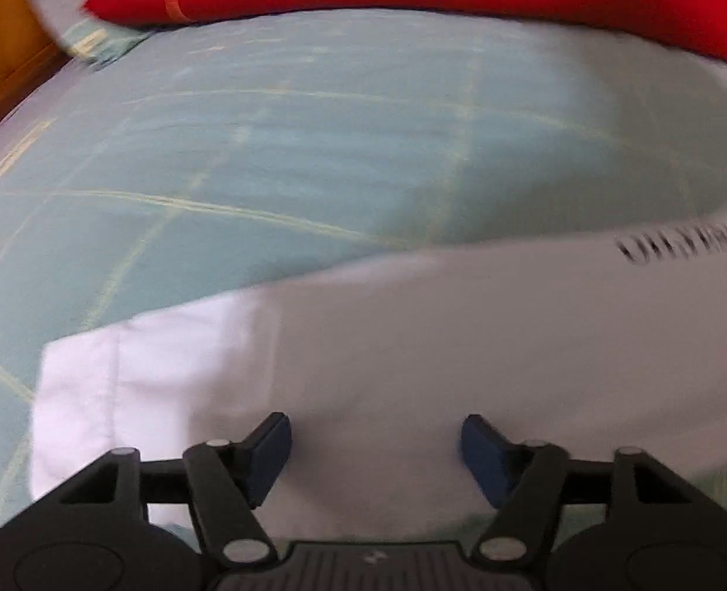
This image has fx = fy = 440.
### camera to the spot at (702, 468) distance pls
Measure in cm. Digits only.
13.3

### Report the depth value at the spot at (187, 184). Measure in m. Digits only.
0.285

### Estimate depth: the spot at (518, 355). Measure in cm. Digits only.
17.2

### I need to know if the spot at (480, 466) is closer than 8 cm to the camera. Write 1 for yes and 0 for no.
0

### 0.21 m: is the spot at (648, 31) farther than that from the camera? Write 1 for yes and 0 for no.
1

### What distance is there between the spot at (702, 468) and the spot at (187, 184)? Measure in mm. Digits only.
344

